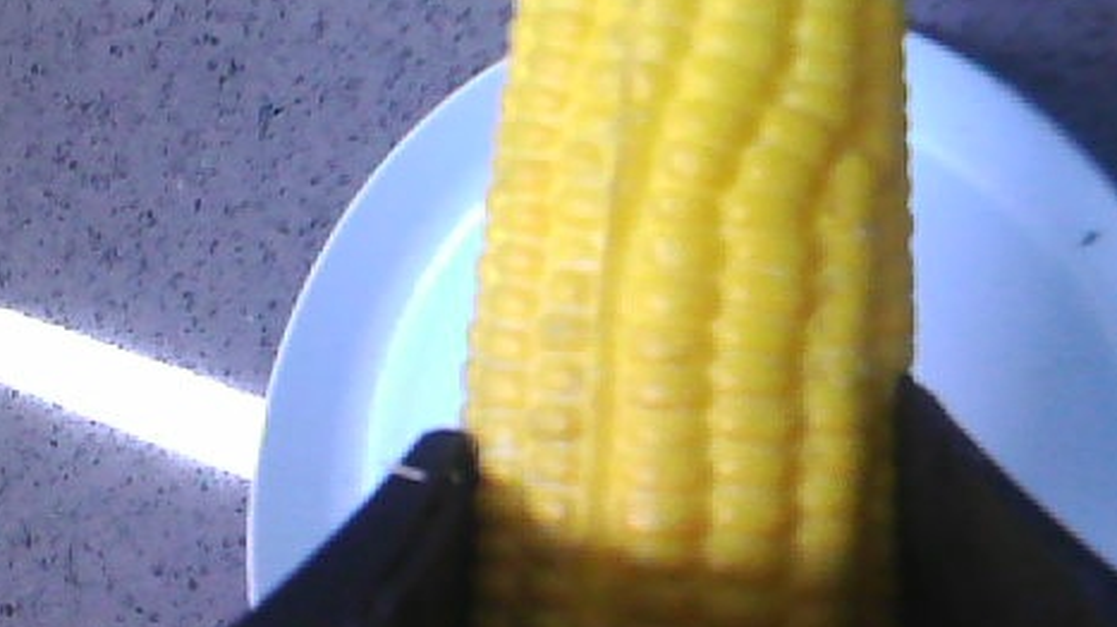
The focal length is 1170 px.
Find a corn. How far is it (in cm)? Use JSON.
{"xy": [692, 319], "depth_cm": 9.2}
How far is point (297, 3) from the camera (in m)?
0.298
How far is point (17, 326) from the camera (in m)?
0.313
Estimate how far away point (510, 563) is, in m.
0.094
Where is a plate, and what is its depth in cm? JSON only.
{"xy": [1060, 343], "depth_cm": 19.2}
